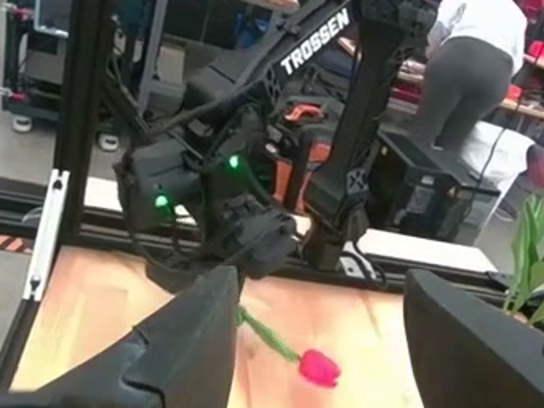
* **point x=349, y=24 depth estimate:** 551 mm
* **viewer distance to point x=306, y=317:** 684 mm
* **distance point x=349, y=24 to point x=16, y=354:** 479 mm
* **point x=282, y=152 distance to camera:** 2252 mm
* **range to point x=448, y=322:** 84 mm
